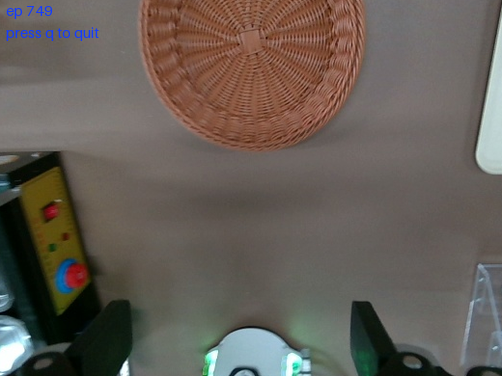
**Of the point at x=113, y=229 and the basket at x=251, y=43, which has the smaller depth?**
Of the point at x=113, y=229 and the basket at x=251, y=43, the one in front from the camera's view is the basket at x=251, y=43.

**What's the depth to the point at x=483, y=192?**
Relative to the camera, the point at x=483, y=192 sits at a depth of 55.8 centimeters.

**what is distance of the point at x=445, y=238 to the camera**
From the lens, the point at x=445, y=238 is about 59.7 centimeters away.

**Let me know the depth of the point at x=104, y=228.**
The distance between the lens and the point at x=104, y=228 is 69.0 centimeters.

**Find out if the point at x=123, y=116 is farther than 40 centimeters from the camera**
Yep.

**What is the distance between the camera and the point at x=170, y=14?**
Measured from the camera, the point at x=170, y=14 is 52.0 centimeters away.

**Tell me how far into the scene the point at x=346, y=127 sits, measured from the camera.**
The camera's distance to the point at x=346, y=127 comes out to 55.3 centimeters.

